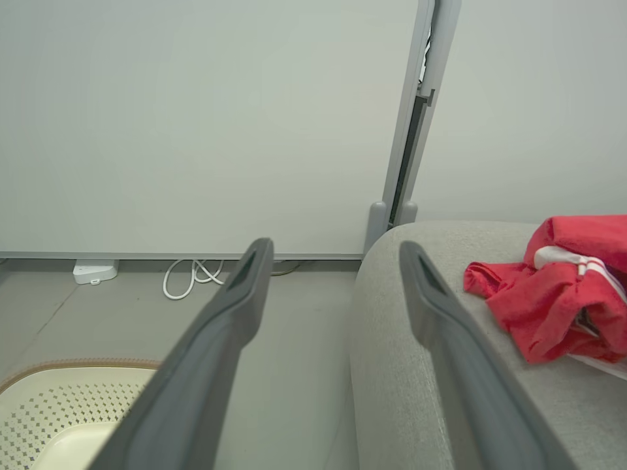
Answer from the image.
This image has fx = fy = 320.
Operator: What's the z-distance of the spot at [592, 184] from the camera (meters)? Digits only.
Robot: 0.744
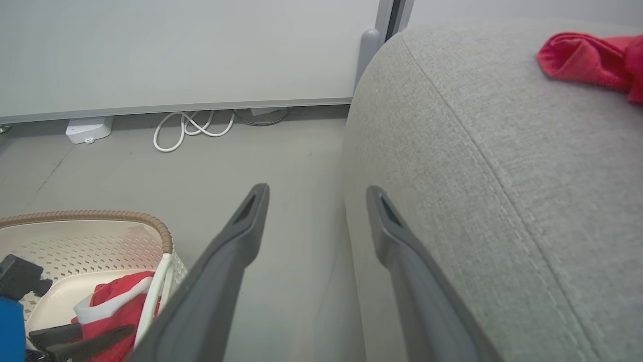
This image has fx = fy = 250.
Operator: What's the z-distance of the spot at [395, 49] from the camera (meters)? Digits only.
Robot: 0.252
